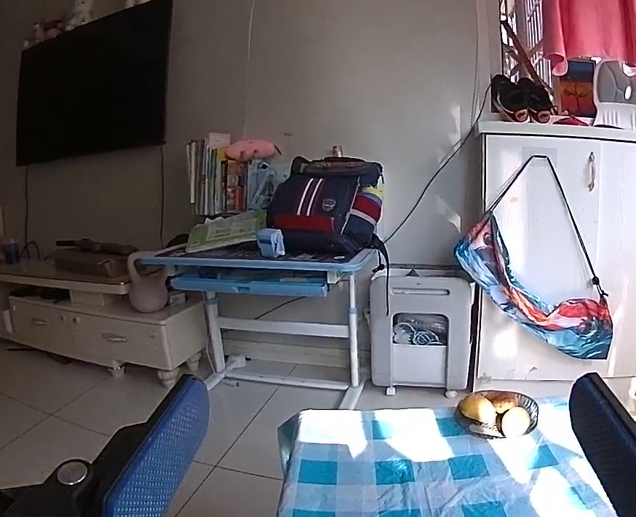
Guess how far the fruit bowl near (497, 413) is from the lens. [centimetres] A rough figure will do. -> 69 centimetres
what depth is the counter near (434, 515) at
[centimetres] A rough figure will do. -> 51 centimetres
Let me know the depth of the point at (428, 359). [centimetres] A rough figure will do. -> 156 centimetres
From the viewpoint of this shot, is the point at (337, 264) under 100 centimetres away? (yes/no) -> no
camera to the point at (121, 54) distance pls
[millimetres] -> 1892 millimetres
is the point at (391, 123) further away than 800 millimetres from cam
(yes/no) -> yes
